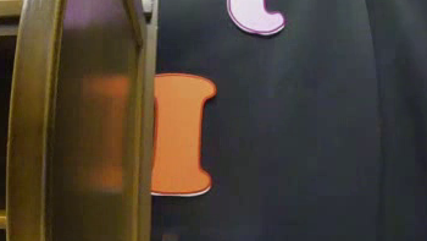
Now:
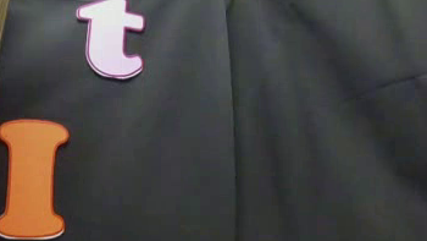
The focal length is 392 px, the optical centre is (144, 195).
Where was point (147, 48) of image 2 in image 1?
[286, 6]
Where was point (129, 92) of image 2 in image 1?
[273, 49]
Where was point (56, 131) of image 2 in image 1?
[204, 85]
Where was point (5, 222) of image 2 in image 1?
[153, 177]
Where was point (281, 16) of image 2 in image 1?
out of view
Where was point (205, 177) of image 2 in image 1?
[352, 140]
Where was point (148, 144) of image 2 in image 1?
[296, 103]
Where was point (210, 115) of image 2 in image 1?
[355, 76]
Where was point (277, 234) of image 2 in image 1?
[420, 202]
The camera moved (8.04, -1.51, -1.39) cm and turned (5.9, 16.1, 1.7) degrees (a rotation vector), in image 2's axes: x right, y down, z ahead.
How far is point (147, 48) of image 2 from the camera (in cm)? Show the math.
Same point in image 1: (286, 6)
Lens distortion: too large to triangulate
Estimated depth ≈ 90.2 cm
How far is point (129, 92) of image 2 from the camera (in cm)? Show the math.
Same point in image 1: (273, 49)
Lens distortion: too large to triangulate
Estimated depth ≈ 86.7 cm
